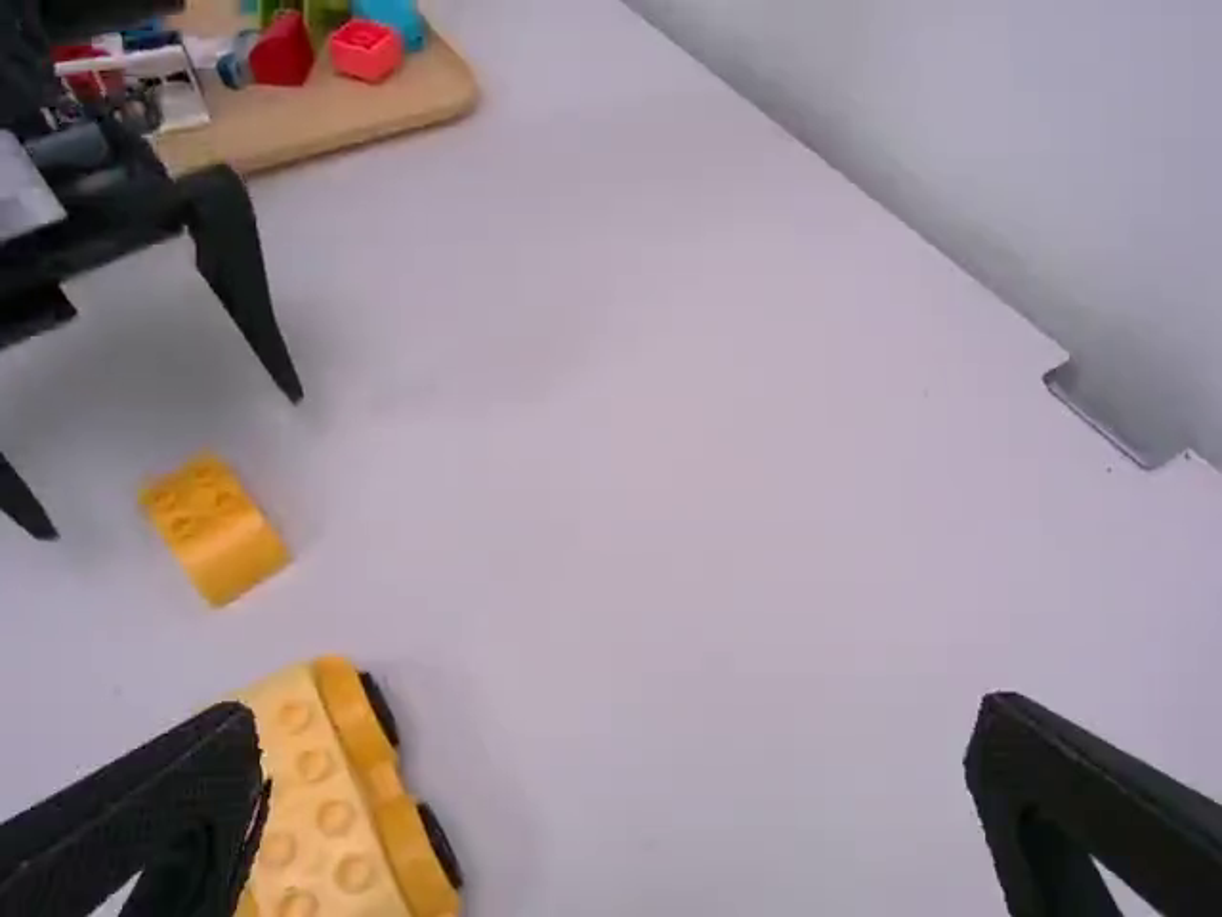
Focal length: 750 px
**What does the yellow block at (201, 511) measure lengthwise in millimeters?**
Approximately 54 mm.

